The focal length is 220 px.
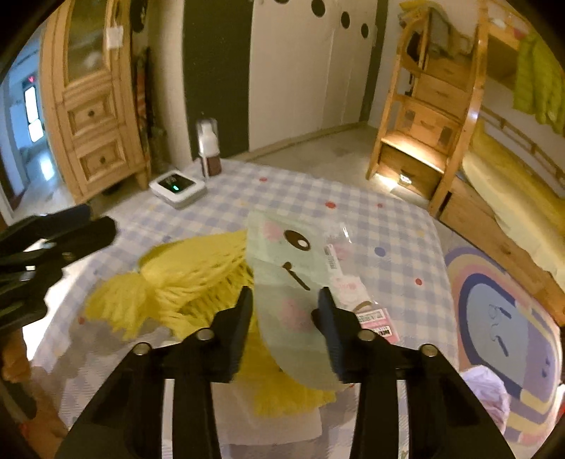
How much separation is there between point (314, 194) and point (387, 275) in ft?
0.523

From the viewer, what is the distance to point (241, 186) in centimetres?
31.4

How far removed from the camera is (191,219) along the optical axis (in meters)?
0.258

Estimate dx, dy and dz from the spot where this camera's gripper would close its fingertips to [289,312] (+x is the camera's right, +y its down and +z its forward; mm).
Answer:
(1, 0, -22)

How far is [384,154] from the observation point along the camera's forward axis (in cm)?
118.6

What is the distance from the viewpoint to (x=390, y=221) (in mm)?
285

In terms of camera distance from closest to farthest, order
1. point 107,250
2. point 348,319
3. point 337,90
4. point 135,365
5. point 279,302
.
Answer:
point 135,365 < point 348,319 < point 279,302 < point 107,250 < point 337,90

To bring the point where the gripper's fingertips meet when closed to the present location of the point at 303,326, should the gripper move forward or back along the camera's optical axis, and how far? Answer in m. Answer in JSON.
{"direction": "back", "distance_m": 0.026}

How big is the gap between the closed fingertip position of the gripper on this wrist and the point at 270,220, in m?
0.079

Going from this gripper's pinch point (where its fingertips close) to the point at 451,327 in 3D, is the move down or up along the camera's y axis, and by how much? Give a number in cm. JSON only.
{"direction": "down", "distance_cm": 6.0}

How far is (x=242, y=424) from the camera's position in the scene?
0.088 metres

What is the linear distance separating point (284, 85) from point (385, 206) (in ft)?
3.949

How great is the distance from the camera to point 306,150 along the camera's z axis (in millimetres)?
1464

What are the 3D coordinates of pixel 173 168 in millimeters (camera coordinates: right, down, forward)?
(-694, -452, 1180)

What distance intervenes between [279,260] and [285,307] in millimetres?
50

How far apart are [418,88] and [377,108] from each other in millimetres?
942

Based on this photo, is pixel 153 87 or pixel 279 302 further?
pixel 153 87

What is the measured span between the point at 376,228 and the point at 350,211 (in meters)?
0.044

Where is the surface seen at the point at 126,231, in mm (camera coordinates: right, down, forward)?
(-214, -12, 237)

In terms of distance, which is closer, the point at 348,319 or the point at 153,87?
the point at 348,319

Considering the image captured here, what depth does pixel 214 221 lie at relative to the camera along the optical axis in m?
0.258

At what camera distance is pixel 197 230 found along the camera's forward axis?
0.245 m

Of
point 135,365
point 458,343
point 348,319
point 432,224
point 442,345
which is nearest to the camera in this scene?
point 135,365

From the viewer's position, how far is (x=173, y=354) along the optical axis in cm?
6.4

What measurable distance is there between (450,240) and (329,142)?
120.2cm

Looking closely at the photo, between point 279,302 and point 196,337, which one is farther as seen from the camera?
point 279,302

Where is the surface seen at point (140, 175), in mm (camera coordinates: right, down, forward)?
(-780, -351, 948)
